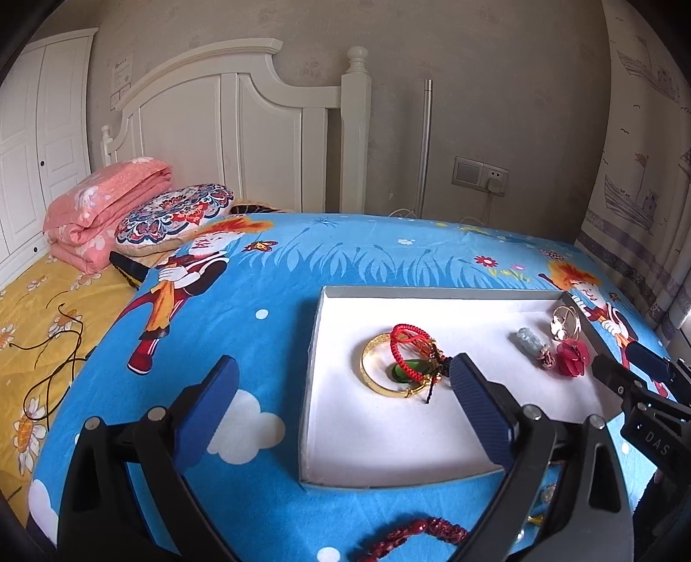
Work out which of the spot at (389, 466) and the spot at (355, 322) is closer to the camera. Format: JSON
{"result": "spot at (389, 466)"}
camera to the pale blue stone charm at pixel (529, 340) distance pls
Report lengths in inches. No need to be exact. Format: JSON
{"result_in": 8}
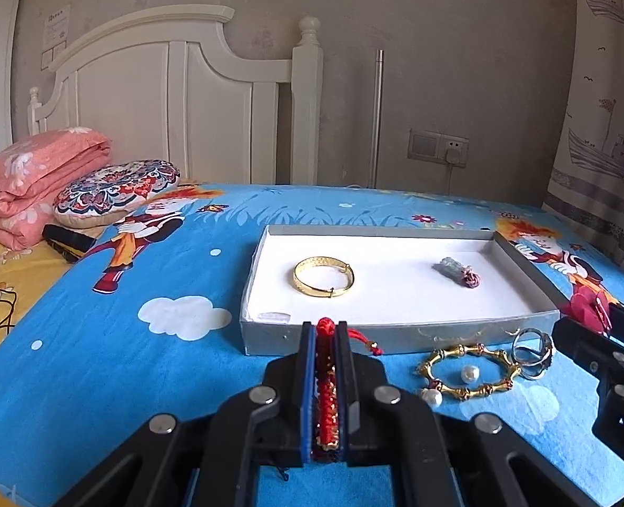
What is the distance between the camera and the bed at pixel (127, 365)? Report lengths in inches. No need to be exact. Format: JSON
{"result_in": 8}
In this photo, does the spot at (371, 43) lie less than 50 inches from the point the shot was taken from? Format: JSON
{"result": true}
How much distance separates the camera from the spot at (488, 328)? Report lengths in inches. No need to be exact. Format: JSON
{"result_in": 9}
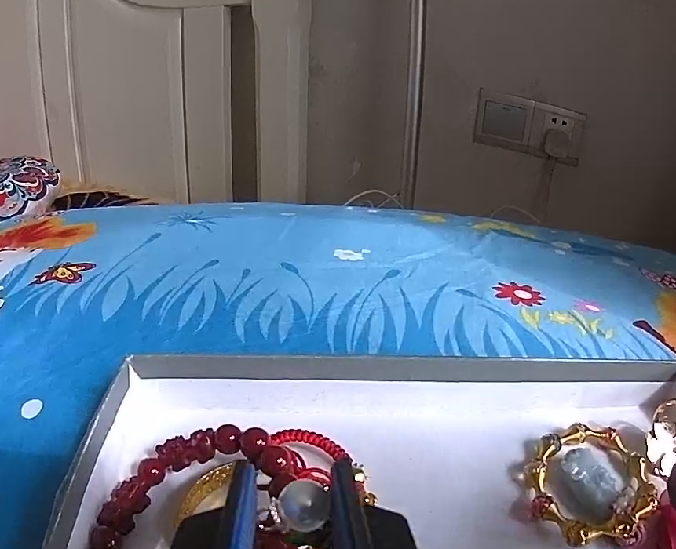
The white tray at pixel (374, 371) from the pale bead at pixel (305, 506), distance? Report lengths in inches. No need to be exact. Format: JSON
{"result_in": 4}
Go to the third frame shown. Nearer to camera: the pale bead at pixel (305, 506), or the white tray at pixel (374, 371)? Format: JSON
{"result": "pale bead"}
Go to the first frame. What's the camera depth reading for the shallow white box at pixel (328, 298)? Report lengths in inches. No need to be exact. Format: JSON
{"result_in": 10}
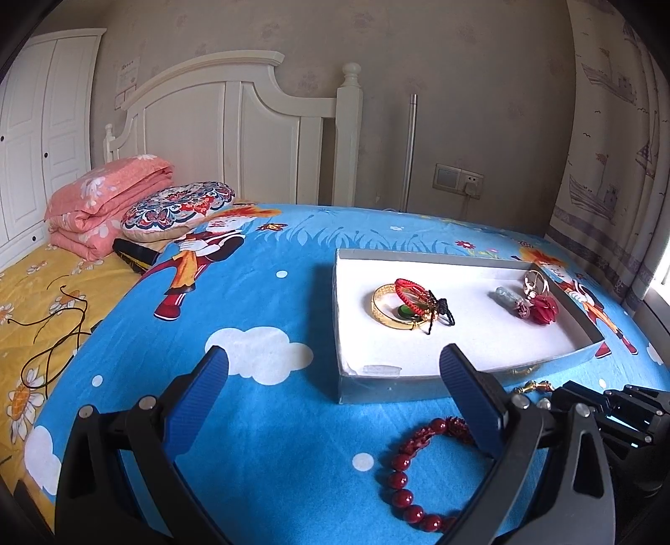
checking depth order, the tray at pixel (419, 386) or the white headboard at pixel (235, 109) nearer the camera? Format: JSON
{"result": "tray"}
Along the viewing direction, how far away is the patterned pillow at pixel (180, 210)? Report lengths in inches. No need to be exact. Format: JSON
{"result_in": 22}
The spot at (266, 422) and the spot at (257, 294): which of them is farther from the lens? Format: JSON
{"result": "spot at (257, 294)"}
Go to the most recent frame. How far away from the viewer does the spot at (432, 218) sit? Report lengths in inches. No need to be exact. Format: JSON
{"result_in": 20}
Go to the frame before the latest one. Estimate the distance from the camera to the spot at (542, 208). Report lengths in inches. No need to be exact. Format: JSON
{"result_in": 30}
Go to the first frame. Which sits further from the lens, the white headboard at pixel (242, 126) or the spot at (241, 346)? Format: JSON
{"result": "white headboard at pixel (242, 126)"}
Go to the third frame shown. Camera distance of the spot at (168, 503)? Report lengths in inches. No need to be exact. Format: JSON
{"result_in": 6}
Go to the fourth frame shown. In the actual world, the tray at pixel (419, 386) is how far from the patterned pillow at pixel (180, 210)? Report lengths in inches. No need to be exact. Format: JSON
{"result_in": 26}
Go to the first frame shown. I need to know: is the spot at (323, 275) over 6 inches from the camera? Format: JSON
{"result": true}
